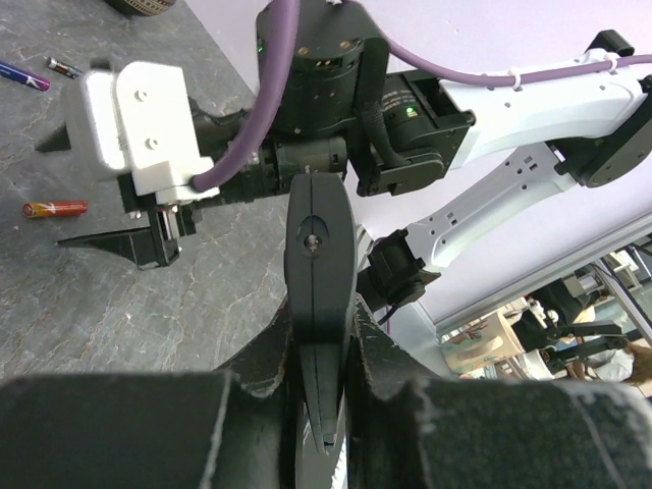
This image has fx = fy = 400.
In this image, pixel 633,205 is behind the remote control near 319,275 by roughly 67.5cm.
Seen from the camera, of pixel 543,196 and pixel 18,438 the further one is pixel 543,196.
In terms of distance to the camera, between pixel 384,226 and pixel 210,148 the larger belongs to pixel 384,226.
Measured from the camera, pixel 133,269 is 33.4cm away.
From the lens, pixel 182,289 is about 36.5cm away.
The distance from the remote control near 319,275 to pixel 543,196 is 43.5cm.
